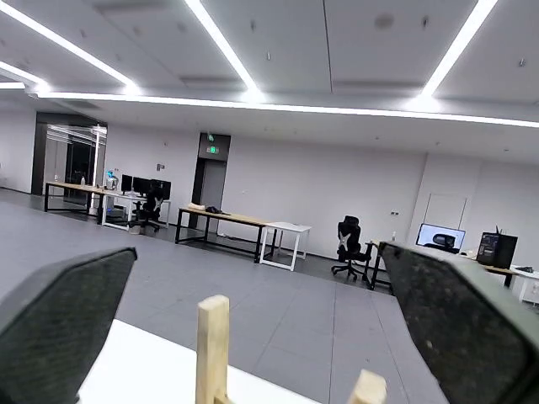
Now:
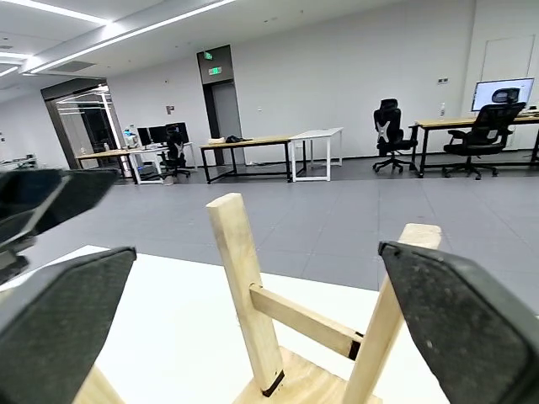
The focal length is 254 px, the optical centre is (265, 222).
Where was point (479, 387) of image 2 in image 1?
on the gripper
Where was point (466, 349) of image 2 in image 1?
on the gripper
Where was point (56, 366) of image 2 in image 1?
on the gripper
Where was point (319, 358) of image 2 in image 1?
out of view
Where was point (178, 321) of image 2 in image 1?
out of view
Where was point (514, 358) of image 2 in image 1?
on the gripper
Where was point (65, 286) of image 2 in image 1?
on the gripper
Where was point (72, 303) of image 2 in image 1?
on the gripper
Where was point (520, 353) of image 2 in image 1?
on the gripper
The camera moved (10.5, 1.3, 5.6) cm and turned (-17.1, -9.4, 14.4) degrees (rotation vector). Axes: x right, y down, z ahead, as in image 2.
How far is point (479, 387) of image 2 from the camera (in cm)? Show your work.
In image 1: it moves with the camera, so can't triangulate
Estimated depth ≈ 5.8 cm
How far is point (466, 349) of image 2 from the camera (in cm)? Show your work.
In image 1: it moves with the camera, so can't triangulate
Estimated depth ≈ 6.0 cm
